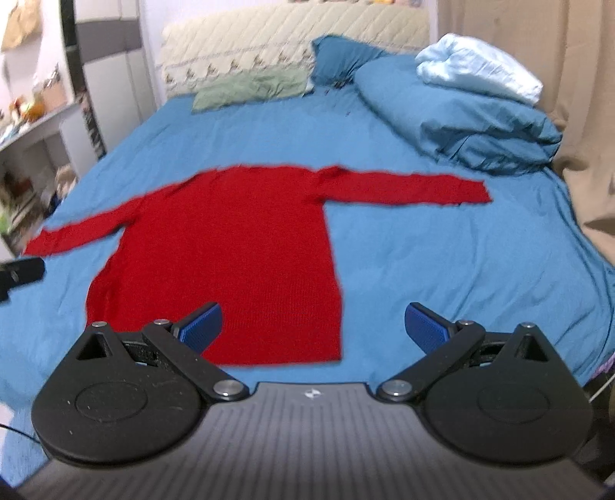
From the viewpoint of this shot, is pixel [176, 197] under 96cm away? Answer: yep
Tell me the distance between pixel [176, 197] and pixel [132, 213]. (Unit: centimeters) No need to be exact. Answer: 11cm
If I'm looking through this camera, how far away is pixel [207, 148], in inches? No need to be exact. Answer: 35in
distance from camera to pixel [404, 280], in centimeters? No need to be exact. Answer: 41cm
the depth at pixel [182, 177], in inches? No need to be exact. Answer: 29in
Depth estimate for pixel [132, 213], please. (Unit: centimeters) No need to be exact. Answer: 57cm
